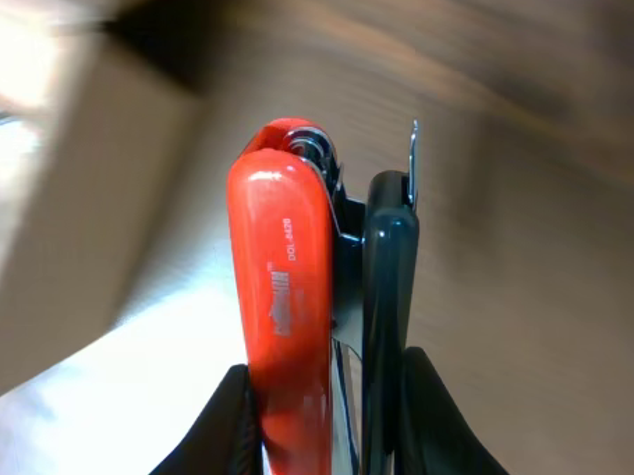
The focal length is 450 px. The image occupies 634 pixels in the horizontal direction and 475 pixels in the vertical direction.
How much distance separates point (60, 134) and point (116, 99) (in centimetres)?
3.5

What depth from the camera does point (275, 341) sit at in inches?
2.81

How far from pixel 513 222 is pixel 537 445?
0.114 metres

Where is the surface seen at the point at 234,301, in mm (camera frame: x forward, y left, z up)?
(235, 42, -33)

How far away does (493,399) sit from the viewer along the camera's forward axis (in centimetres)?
22.8

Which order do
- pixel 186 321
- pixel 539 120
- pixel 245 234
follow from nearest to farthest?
pixel 245 234
pixel 539 120
pixel 186 321

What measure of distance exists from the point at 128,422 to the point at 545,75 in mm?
278

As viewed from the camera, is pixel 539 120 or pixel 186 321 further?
pixel 186 321

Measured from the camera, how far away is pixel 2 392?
0.250 m

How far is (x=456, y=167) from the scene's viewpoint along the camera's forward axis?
0.723 feet

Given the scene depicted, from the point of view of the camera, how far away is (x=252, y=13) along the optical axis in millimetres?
222

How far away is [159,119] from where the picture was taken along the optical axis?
230 millimetres

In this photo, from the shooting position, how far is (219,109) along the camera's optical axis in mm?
228

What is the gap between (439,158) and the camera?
0.221 m

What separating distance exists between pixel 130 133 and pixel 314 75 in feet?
0.324

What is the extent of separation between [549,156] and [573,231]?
0.126 feet

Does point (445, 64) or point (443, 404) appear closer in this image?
point (443, 404)

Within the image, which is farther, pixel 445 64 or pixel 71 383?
pixel 71 383

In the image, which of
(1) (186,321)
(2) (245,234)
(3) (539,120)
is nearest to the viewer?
(2) (245,234)

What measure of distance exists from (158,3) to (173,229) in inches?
4.50

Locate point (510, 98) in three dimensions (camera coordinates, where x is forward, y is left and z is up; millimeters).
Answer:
(215, -94, 67)

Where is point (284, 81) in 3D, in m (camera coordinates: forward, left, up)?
(0.224, 0.016, 0.078)

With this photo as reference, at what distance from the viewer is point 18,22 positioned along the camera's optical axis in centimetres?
23.2
